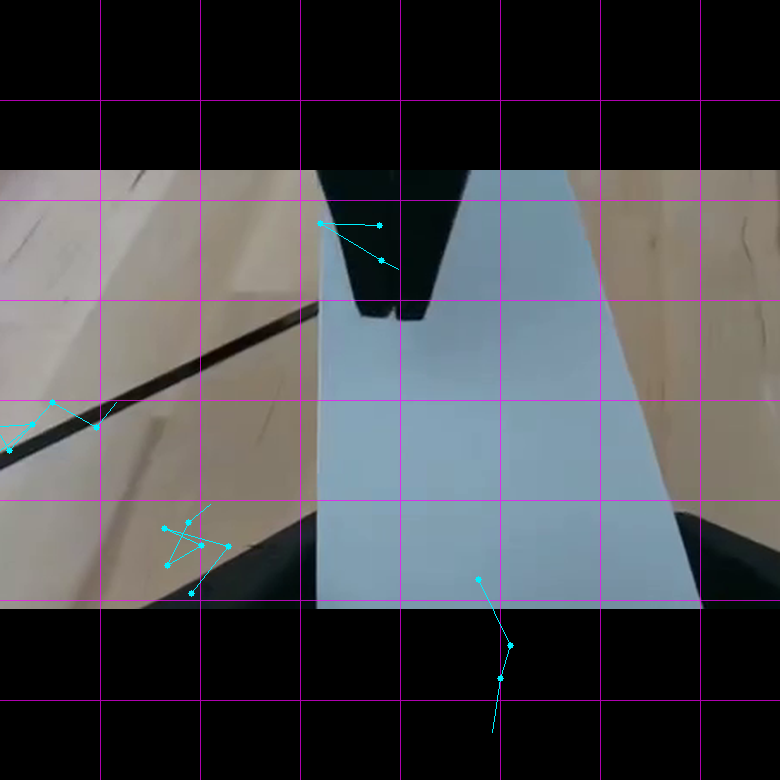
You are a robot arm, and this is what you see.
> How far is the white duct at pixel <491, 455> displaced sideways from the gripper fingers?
0.2 inches left
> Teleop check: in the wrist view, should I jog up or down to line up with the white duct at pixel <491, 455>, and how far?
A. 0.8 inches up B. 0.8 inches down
A
